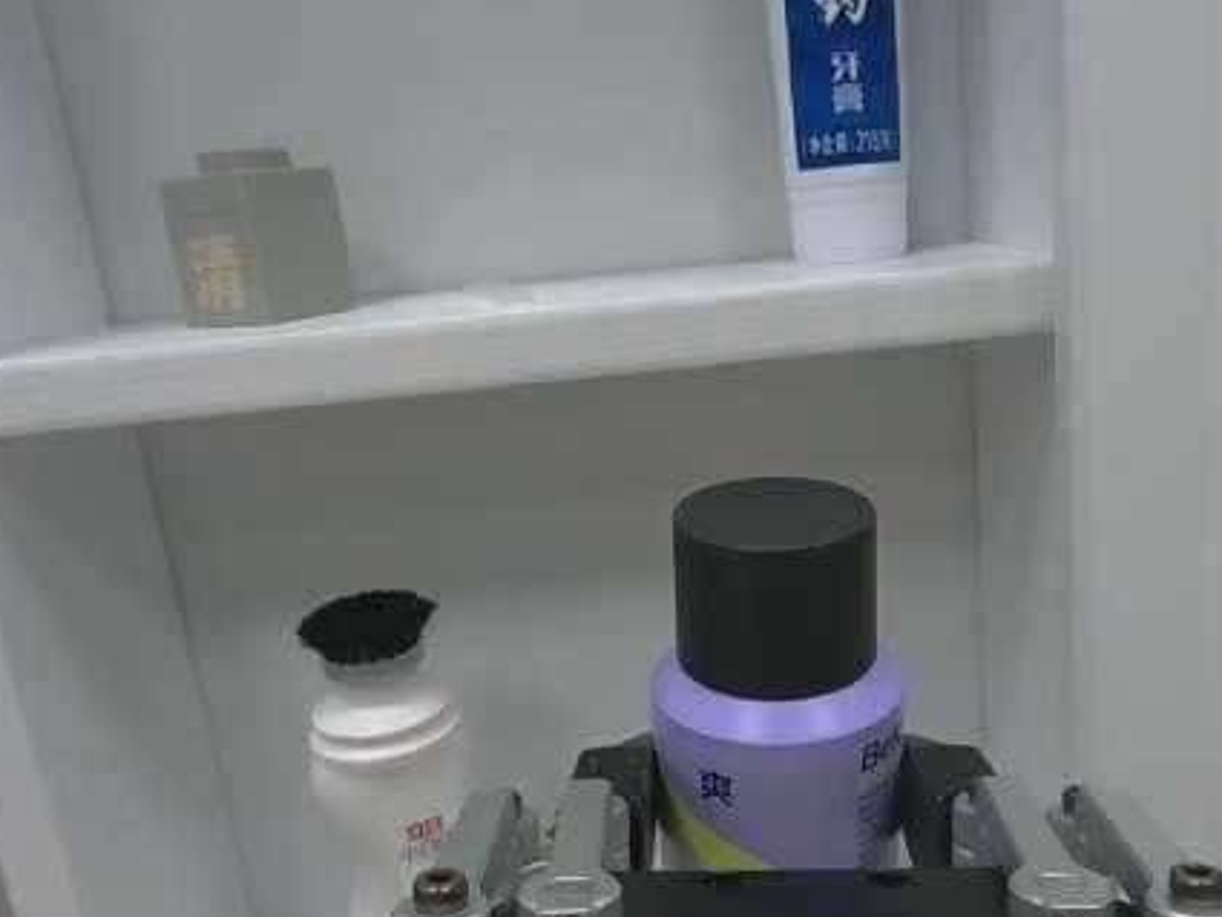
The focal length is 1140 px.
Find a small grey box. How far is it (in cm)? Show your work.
Position in the image: (260, 240)
Opposite edges: (171, 248), (342, 224)
Span in the image = sqrt((342 - 171)^2 + (248 - 224)^2) = 173 px
True span: about 4.3 cm
Distance from the camera = focal length * true span / span in the image = 1140 * 4.3 / 173 = 28.3 cm
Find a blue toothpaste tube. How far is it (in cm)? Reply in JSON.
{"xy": [832, 18], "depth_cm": 28.6}
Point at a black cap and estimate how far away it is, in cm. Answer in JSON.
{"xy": [774, 590], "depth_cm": 17.0}
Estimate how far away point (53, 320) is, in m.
0.31
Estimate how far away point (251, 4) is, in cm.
31.7
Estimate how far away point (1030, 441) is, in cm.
29.7
